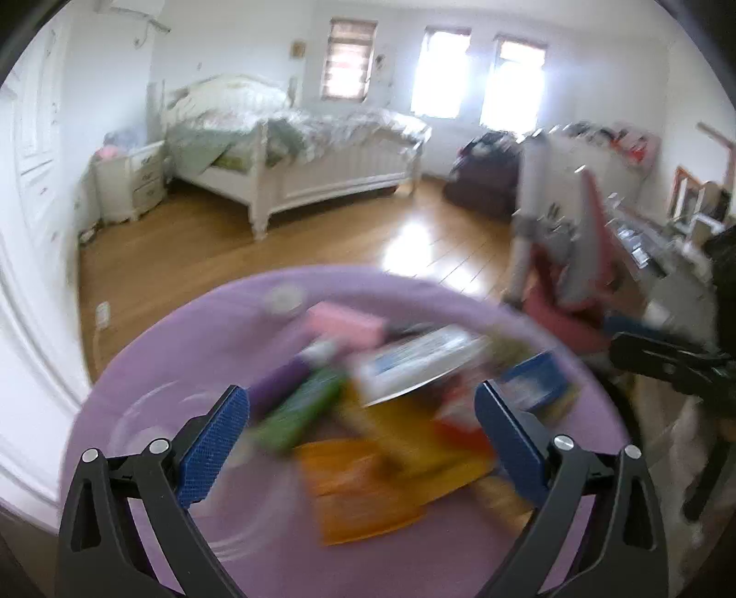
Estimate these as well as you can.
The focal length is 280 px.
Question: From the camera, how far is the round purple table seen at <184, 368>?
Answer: 8.2 inches

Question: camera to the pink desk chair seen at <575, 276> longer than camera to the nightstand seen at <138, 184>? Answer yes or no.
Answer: No

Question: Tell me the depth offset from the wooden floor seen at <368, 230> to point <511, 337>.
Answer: -60.8 inches

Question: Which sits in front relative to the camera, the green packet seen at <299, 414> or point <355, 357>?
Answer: The green packet seen at <299, 414>

